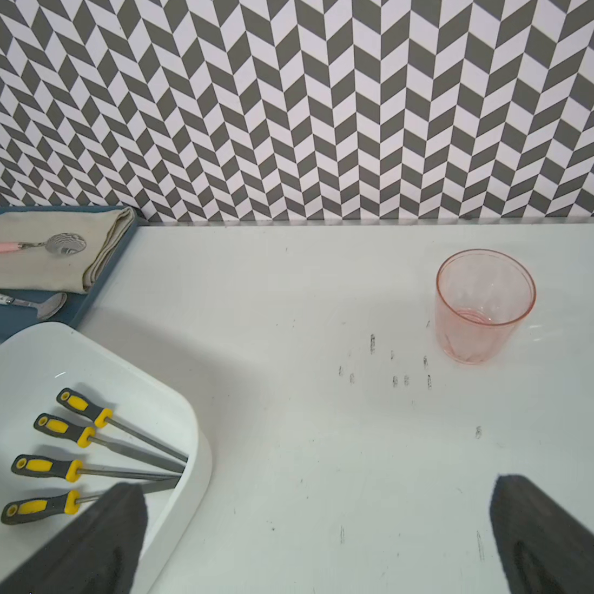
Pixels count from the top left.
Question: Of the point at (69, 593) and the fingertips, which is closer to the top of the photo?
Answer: the fingertips

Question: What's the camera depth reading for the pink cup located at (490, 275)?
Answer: 0.319 meters

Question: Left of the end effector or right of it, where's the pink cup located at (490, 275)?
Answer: right

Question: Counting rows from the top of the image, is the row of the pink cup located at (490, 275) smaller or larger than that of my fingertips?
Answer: smaller

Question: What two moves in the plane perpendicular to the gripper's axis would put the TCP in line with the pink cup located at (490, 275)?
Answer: 0.172 meters right, 0.051 meters down

